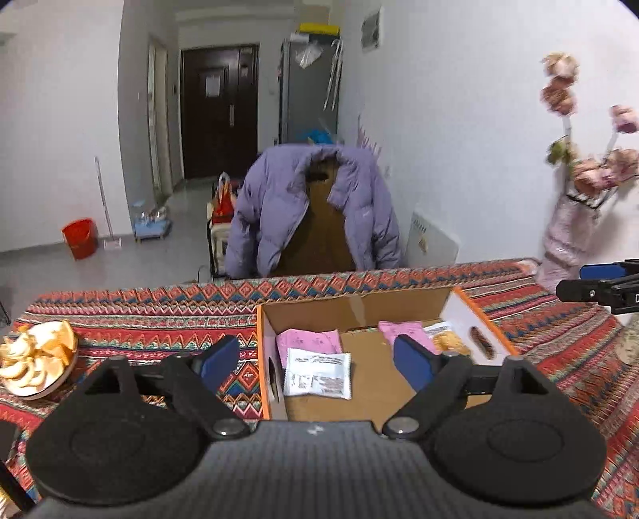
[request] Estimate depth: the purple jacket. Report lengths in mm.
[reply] roughly 1105 mm
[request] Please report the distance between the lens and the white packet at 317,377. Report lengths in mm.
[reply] roughly 360 mm
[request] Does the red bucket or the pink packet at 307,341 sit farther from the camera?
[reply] the red bucket
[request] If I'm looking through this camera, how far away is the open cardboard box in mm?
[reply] roughly 455 mm
